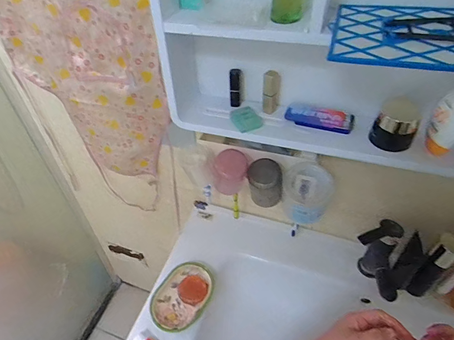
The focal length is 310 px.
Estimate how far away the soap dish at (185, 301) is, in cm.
67.7
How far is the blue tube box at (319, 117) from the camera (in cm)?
53.8
